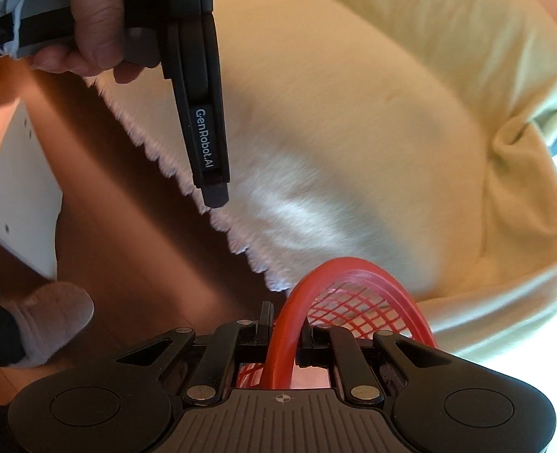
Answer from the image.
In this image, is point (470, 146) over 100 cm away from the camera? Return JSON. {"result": false}
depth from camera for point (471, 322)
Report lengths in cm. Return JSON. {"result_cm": 28.9}
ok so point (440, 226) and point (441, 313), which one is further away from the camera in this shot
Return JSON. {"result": "point (440, 226)"}
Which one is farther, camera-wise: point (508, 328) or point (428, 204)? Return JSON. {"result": "point (428, 204)"}
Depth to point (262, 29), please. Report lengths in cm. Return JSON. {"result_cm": 39.4}
